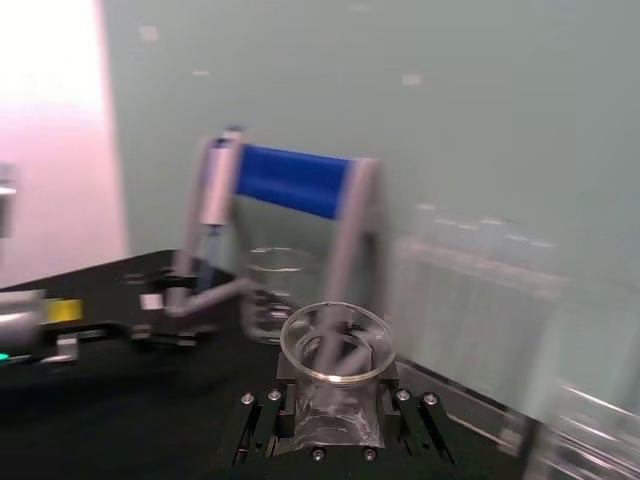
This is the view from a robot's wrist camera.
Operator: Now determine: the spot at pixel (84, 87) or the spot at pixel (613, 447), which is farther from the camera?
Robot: spot at pixel (84, 87)
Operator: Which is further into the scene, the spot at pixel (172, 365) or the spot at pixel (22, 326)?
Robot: spot at pixel (172, 365)
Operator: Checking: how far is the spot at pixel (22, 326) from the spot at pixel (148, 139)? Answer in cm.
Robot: 63.7
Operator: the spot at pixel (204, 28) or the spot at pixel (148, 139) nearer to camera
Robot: spot at pixel (204, 28)
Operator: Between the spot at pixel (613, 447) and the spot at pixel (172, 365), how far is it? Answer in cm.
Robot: 48.4
